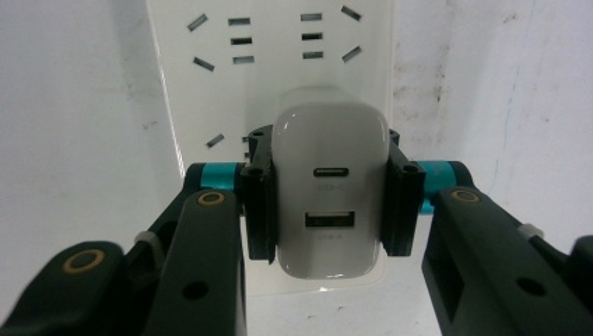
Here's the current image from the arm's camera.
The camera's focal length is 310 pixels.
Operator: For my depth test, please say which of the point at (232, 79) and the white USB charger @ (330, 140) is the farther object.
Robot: the point at (232, 79)
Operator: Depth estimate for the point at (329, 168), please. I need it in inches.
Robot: 3.3 inches
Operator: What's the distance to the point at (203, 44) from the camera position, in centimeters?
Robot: 10.7 centimeters
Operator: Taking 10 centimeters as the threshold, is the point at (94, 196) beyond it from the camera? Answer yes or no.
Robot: yes
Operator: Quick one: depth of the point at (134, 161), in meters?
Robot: 0.148 meters
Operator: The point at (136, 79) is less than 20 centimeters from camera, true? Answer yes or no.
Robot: yes
